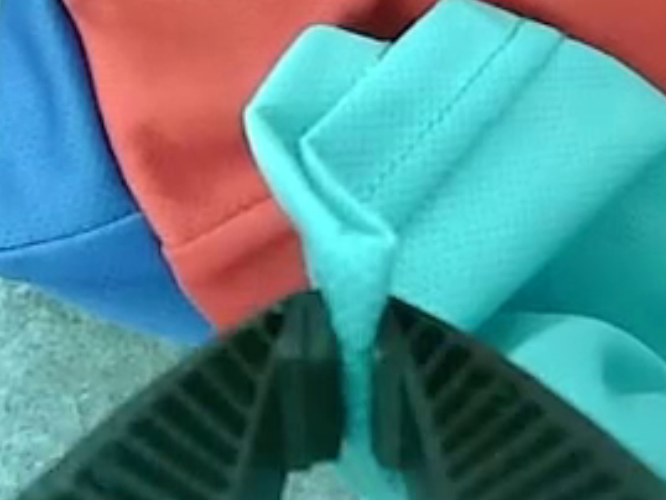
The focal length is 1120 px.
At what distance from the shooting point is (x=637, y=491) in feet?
0.317

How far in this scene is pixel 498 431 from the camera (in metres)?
0.106

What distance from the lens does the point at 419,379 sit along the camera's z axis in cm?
11.5

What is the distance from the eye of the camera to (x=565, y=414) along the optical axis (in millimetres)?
107

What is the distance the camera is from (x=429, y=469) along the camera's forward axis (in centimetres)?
10.4

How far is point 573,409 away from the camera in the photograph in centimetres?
10.7

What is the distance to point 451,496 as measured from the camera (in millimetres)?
100
